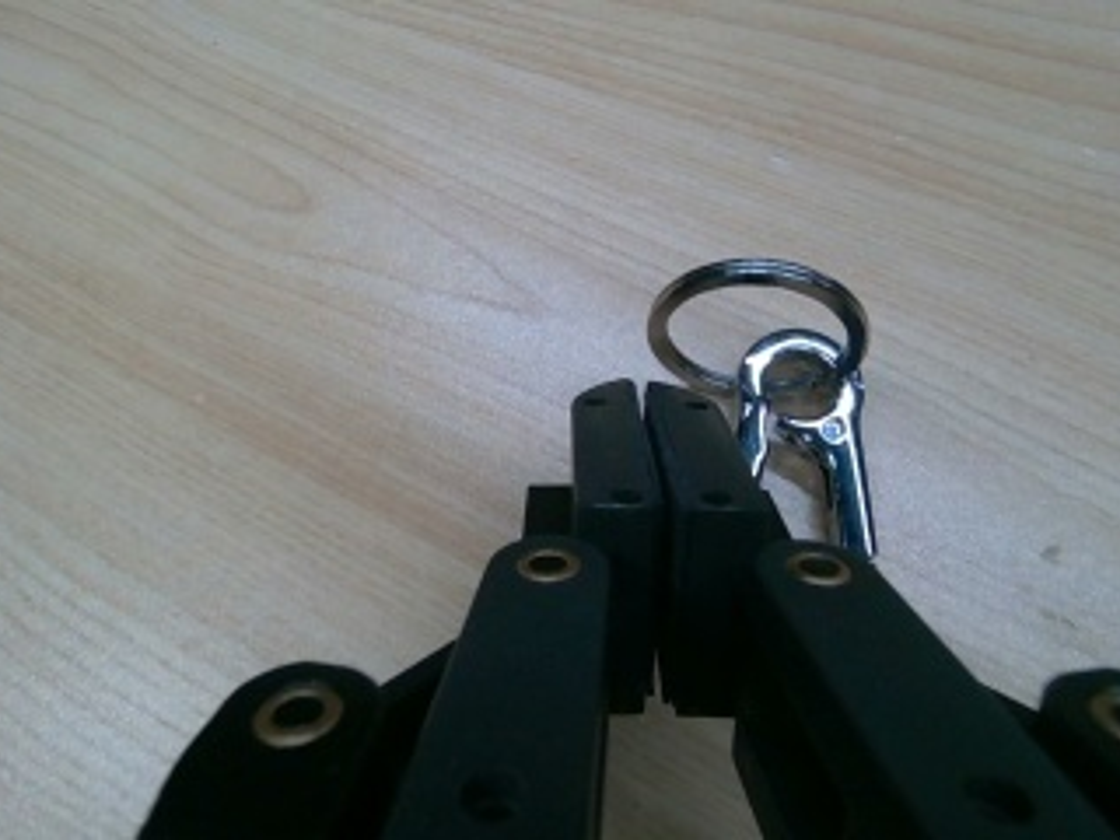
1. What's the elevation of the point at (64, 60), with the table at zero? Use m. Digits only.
0.000
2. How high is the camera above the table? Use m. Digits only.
0.107
